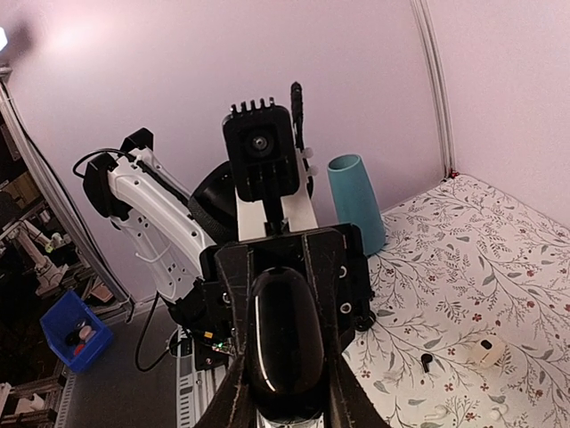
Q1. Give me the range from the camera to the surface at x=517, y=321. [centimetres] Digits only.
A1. 37.7

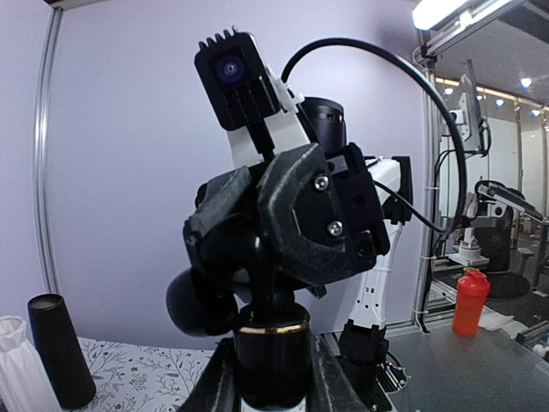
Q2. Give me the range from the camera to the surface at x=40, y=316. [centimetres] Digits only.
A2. 34.6

